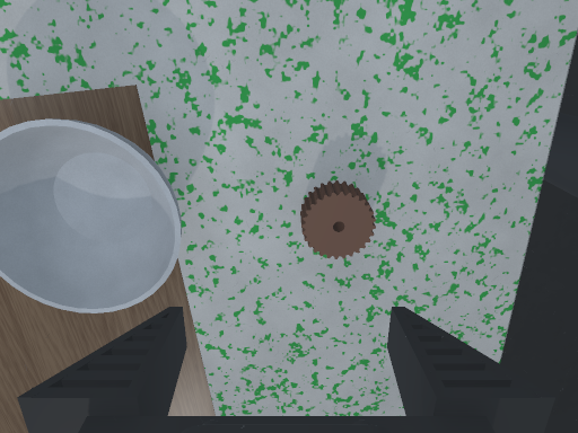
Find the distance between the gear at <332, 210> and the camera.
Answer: 23.6 cm
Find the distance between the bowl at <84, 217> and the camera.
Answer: 25.3 cm
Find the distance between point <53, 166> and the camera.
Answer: 23.7 cm
